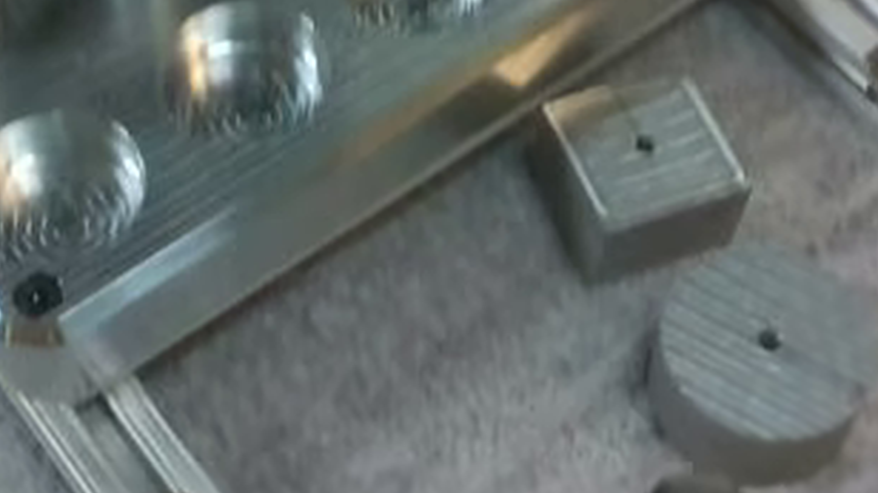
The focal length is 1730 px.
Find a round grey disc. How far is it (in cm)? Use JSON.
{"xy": [768, 343], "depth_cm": 38.7}
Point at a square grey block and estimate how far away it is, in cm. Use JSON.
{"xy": [634, 166], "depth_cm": 41.0}
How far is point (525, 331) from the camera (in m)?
0.41
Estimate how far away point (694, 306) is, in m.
0.39
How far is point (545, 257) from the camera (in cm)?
42.4
